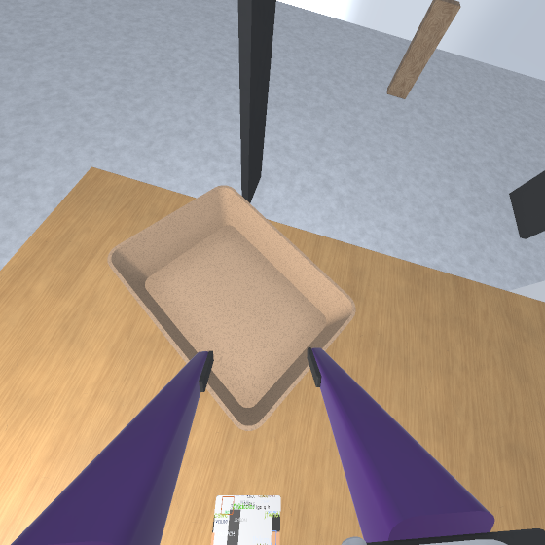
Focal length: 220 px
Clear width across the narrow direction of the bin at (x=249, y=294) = 20 cm
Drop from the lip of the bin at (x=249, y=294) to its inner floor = 10 cm
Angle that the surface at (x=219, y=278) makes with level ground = 0 deg
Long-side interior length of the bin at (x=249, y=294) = 28 cm
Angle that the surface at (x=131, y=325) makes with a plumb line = 90 deg
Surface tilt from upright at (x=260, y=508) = 90 deg
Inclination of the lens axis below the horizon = 66 deg
